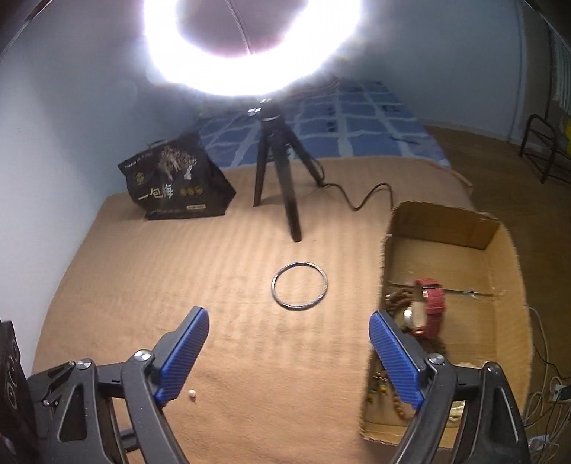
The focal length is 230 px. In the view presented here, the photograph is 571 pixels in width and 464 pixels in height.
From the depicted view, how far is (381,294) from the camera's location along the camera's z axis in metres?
0.194

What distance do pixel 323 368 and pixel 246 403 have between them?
0.093 meters

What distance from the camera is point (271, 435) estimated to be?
16.5 cm

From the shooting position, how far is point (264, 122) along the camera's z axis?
0.921 ft

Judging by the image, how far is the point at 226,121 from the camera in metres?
0.886

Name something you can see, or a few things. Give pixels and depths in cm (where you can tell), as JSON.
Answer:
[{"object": "tan ribbed blanket", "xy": [211, 278], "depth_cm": 32.2}, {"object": "ring light", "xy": [253, 40]}, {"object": "black bag", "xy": [177, 181], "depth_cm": 40.0}, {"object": "red-strapped watch", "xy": [430, 310], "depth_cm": 16.3}, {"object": "cardboard box", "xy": [508, 323]}, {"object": "black tripod", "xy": [281, 181], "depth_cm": 31.6}]

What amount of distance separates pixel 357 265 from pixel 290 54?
26.8cm

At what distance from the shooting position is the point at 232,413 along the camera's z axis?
0.611 ft

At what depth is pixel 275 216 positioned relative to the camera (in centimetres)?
38.9

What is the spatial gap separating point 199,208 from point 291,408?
1.203 feet

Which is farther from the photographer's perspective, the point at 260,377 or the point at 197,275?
the point at 197,275

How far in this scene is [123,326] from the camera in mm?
287

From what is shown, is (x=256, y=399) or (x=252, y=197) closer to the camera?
(x=256, y=399)

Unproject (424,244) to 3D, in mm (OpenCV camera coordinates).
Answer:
(192, 14, 275)

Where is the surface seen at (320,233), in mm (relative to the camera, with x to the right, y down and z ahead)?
(53, 2, 341)

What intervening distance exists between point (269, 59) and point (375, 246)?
27.5 centimetres

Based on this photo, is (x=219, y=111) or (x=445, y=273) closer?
(x=445, y=273)

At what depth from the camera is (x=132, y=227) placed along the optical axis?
1.546 ft
